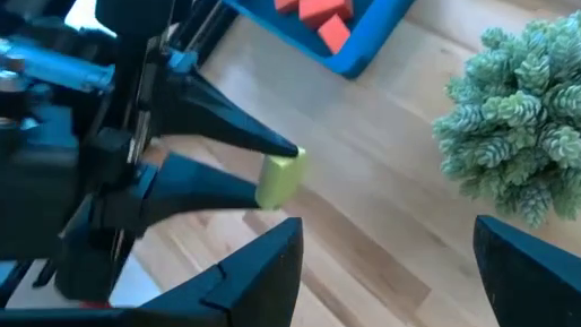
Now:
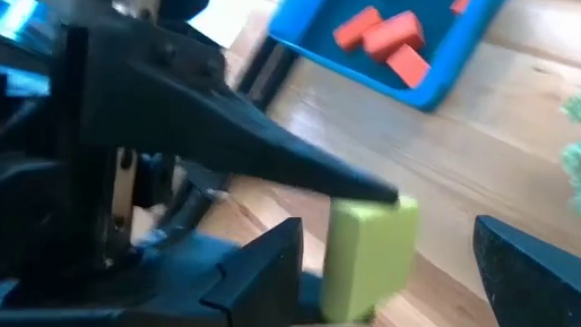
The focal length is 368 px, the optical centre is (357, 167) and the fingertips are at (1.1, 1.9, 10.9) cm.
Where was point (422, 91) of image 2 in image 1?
[342, 59]
